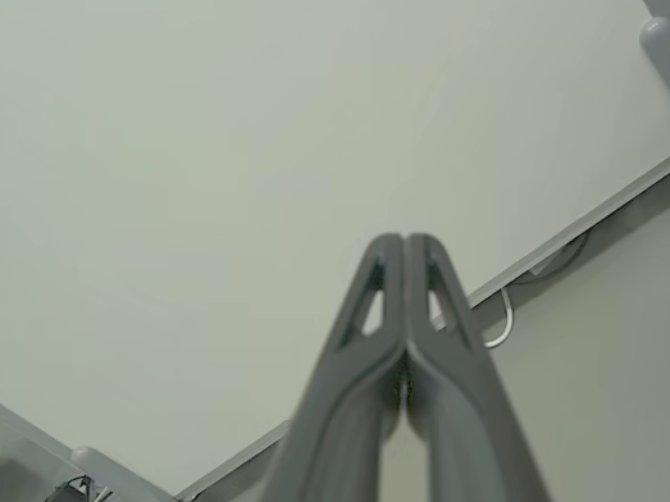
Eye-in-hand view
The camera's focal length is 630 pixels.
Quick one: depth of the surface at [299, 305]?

approx. 32.9 inches

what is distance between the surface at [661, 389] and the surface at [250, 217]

approx. 19.7 inches

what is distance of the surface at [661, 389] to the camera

approx. 24.5 inches

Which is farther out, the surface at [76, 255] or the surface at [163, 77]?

the surface at [76, 255]

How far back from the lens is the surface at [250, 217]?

approx. 30.2 inches

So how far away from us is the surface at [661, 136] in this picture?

approx. 27.7 inches

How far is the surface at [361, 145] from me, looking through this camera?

approx. 28.2 inches

